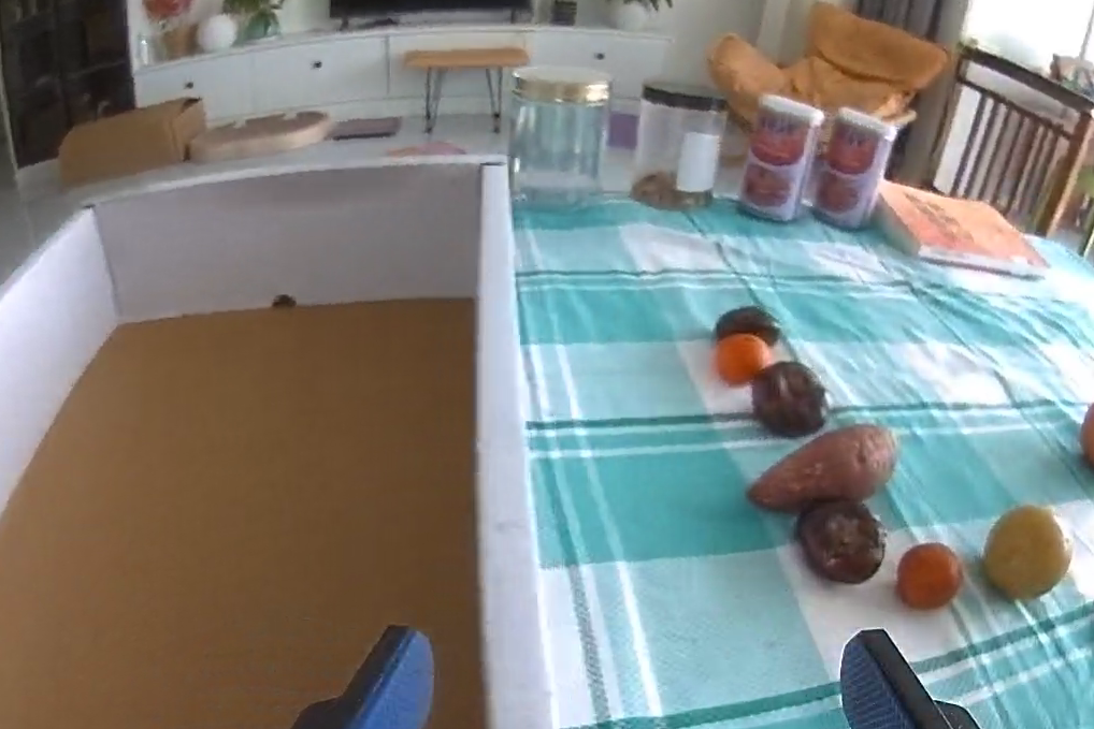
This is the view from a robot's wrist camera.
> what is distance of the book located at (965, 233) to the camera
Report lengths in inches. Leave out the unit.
25.3
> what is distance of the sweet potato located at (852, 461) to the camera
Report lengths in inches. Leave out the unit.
12.6
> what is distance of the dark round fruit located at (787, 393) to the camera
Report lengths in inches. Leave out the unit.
14.7
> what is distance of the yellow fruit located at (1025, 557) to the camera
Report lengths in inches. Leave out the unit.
11.3
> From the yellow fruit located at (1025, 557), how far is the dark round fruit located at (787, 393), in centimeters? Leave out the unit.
16.2
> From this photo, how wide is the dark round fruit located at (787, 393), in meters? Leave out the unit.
0.043
